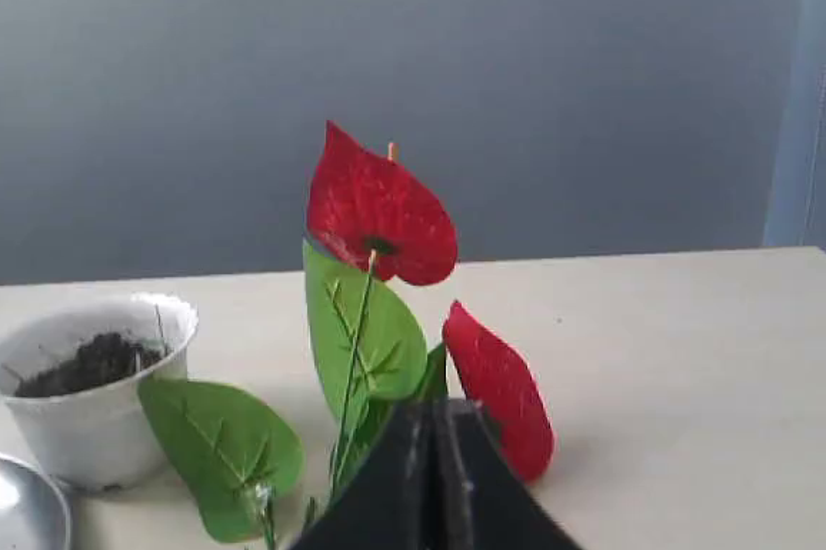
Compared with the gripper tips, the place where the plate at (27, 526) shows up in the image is lower.
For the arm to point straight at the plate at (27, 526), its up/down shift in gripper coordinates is 8.2 inches down.
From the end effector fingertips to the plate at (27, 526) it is 15.0 inches.
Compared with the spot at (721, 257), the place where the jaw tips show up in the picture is lower.
